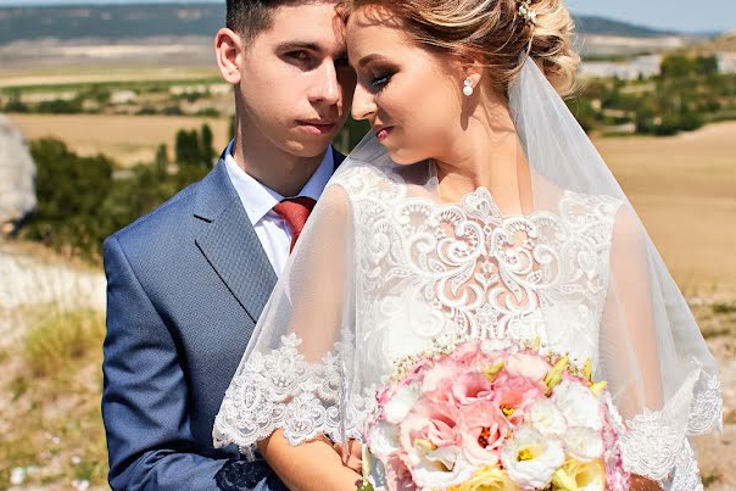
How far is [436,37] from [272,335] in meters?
0.84

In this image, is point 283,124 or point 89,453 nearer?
point 283,124

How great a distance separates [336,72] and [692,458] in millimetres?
1365

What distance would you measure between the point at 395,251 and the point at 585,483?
75 centimetres

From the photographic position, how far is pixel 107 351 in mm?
2913

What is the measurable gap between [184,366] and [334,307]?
1.58ft

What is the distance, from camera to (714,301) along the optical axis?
1006 centimetres

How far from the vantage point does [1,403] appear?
9093mm

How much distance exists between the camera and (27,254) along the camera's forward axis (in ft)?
47.7

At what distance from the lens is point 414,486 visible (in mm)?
2226

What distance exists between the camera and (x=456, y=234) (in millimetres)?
2717

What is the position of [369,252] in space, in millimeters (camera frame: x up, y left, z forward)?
(-18, -4, 2679)

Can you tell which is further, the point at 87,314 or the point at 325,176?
the point at 87,314

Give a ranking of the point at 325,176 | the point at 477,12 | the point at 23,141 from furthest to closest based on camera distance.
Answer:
the point at 23,141 > the point at 325,176 > the point at 477,12

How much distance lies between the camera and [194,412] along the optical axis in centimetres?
292

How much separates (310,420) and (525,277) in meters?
0.64

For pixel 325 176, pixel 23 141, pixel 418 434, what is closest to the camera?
pixel 418 434

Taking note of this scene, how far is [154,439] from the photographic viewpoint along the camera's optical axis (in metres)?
2.78

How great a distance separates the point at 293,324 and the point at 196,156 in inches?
1926

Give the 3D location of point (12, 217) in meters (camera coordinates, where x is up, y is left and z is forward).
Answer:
(0.52, 6.63, 19.98)

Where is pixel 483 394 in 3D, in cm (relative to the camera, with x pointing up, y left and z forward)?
(-30, -24, 225)

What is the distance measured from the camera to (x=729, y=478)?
6.37 m

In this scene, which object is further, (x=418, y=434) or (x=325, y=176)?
(x=325, y=176)
